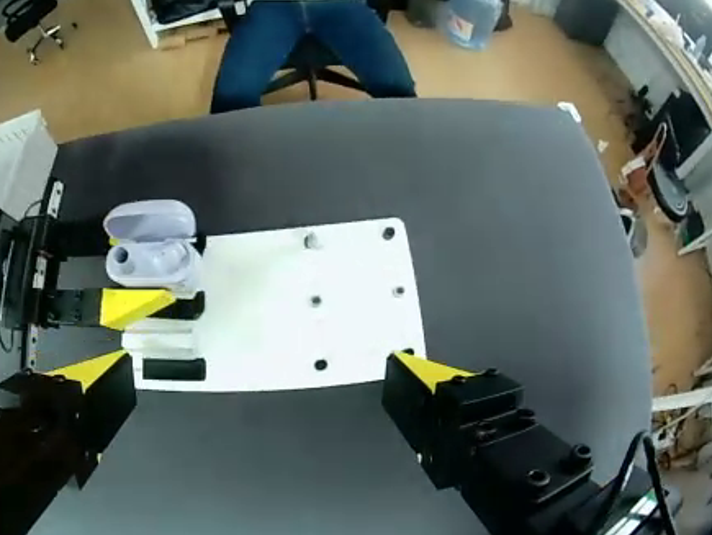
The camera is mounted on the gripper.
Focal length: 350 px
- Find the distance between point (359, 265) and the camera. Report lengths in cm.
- Approximately 34.4 centimeters
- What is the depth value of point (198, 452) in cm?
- Approximately 27.2 centimeters
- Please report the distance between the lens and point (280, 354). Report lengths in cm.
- Approximately 30.7 centimeters
